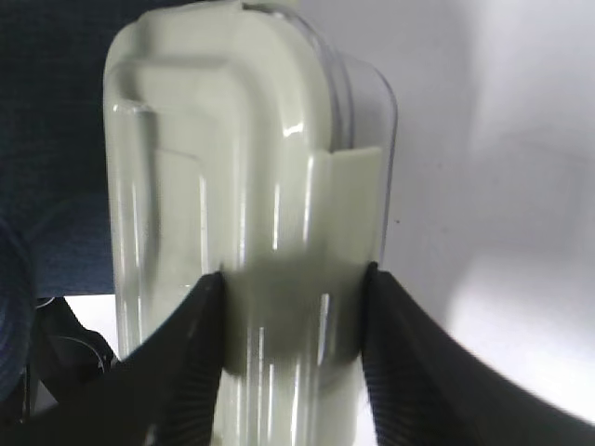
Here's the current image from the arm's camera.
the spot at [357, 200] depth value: 108 mm
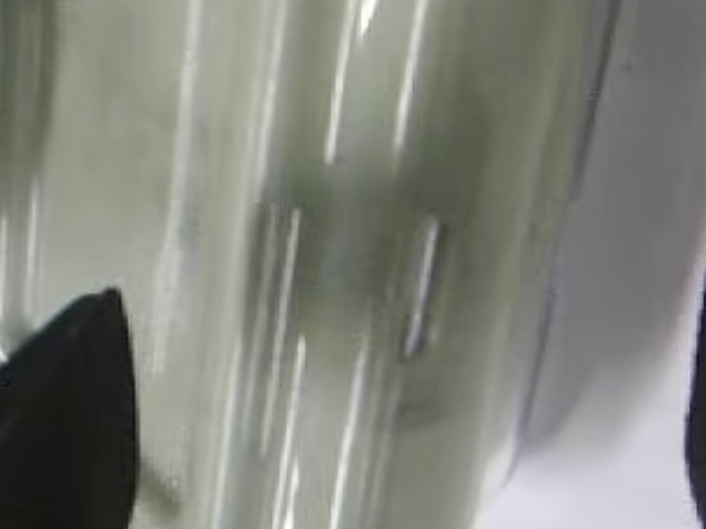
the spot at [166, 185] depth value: 158 mm
